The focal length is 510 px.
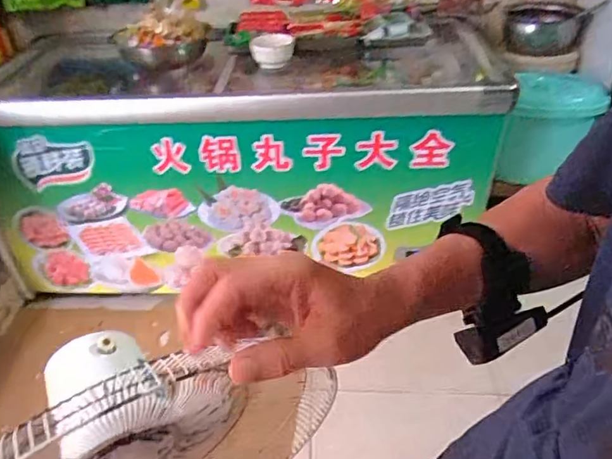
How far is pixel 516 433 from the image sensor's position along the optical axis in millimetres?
458

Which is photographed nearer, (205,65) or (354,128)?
(354,128)

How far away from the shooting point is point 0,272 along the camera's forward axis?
1.76 m

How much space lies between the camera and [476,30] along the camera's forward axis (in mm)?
1855

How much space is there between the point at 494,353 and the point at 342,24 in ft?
4.77

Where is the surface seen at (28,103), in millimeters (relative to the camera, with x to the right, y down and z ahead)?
(-797, -357, 1428)

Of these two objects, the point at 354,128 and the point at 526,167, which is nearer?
the point at 354,128

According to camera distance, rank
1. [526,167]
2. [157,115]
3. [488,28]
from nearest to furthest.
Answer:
[157,115]
[526,167]
[488,28]

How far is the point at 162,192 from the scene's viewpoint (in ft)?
5.30

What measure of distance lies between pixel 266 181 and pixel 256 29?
1.810ft

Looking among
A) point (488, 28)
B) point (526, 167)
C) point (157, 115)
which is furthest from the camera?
point (488, 28)

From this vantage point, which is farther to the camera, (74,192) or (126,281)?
(126,281)

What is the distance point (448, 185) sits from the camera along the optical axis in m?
1.61

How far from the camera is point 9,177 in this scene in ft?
5.24

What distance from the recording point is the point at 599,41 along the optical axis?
1.74 m

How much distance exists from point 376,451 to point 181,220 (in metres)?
0.93

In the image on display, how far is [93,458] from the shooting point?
45.5 cm

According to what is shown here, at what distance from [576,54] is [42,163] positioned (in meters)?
1.75

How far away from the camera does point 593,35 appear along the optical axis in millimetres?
1737

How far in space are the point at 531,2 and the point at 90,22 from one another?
1.55 m

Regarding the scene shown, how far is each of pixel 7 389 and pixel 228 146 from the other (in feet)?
3.55

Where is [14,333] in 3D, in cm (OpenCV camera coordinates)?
(-101.2, 36.2, 167.1)

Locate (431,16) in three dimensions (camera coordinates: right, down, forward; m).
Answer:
(0.413, -0.711, 1.801)
